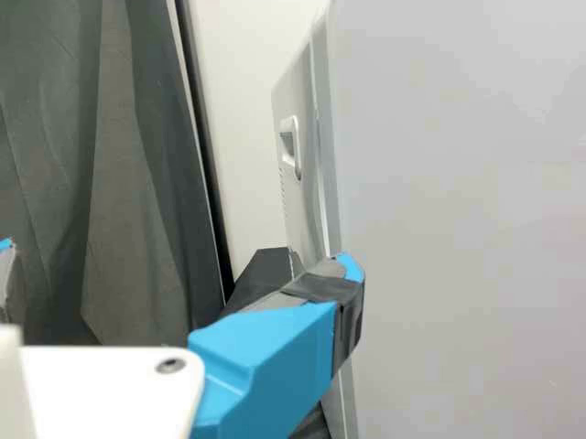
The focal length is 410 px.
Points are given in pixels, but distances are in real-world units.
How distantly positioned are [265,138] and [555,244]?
65.9 centimetres

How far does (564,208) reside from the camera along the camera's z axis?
0.721 ft

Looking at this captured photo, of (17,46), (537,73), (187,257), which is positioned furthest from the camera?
(187,257)

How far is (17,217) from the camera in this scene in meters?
0.515

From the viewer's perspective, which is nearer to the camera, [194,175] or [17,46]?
[17,46]

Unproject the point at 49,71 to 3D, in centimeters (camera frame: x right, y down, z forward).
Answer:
(-31.0, -19.2, 53.5)

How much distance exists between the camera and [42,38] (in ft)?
1.727

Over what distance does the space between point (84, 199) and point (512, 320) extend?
1.798ft

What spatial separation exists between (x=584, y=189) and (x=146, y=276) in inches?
22.87

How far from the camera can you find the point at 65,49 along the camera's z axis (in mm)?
546

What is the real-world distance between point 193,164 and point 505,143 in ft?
2.057

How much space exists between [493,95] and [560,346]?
0.474ft

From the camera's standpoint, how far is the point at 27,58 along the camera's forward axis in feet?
1.694

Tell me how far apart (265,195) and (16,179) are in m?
0.446

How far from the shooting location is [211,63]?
0.794 meters

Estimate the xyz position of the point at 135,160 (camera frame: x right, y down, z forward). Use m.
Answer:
(-0.235, -0.092, 0.626)

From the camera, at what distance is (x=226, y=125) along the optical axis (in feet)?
2.691

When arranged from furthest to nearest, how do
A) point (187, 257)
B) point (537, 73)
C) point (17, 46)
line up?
point (187, 257), point (17, 46), point (537, 73)

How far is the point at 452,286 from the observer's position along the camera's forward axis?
22.4 cm

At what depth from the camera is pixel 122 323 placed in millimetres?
628

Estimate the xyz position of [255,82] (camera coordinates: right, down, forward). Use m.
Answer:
(-0.070, -0.270, 0.803)

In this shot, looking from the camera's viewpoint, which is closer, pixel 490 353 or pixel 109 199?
pixel 490 353

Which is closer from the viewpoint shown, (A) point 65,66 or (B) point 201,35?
(A) point 65,66
